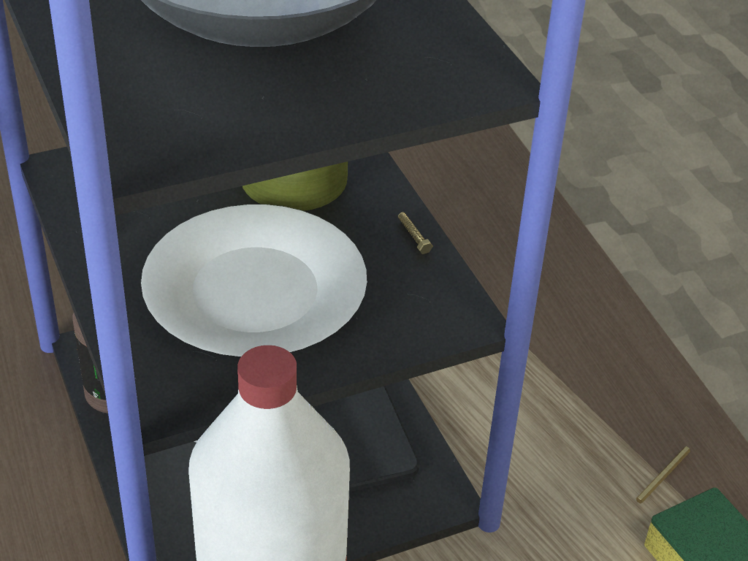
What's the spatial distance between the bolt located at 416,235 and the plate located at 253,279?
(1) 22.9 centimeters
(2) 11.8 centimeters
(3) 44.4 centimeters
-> 2
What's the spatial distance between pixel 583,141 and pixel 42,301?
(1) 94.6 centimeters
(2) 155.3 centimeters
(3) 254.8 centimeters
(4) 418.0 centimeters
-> 2
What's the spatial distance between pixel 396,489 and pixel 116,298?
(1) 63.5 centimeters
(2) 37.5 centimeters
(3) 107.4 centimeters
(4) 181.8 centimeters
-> 2
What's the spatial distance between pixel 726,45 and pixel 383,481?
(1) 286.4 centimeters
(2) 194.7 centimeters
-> 2
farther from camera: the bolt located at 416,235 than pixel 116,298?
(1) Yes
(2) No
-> 1
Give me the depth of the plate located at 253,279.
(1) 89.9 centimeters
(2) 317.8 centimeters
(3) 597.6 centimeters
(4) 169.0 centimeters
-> 1
